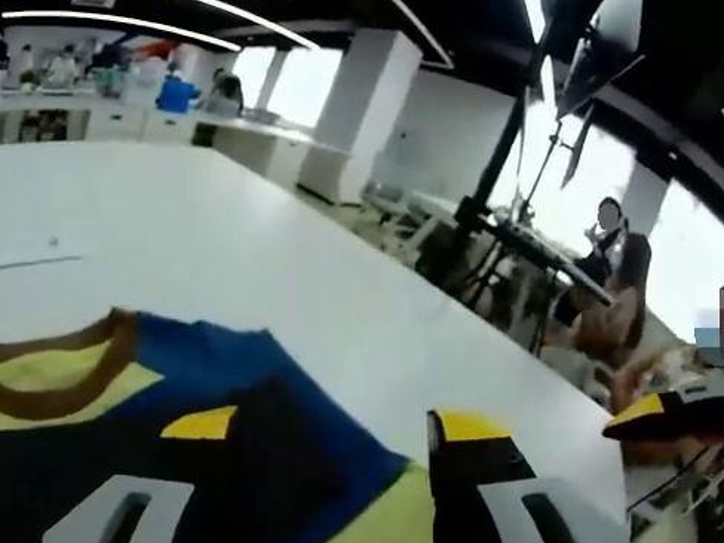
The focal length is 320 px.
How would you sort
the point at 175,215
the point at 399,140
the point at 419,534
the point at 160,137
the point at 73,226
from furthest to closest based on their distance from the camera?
the point at 399,140, the point at 160,137, the point at 175,215, the point at 73,226, the point at 419,534

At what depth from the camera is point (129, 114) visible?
141.6 cm

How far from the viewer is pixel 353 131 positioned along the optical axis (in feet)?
11.734

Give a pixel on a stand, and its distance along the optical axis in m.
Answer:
(503, 150), 0.580 m

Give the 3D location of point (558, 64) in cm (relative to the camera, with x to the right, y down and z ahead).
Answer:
(214.1, -218.6, 231.2)

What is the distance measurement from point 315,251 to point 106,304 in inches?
11.11

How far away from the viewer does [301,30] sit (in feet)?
12.723

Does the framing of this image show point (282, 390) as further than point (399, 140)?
No

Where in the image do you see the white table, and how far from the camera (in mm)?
(143, 212), 326 mm

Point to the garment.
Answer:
(293, 376)

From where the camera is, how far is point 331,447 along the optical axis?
166 millimetres

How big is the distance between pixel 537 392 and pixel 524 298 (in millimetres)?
1568

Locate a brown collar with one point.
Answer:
(46, 376)

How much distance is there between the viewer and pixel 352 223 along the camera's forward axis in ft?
11.226

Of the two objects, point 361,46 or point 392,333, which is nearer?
point 392,333

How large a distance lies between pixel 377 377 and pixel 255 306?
122mm

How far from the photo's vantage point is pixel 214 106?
96.06 inches

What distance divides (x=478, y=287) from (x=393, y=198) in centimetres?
172.3

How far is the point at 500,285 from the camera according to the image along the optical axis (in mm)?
2144

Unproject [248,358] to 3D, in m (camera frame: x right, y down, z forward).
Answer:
(-0.078, 0.060, 0.203)

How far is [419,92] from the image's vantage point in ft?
13.539
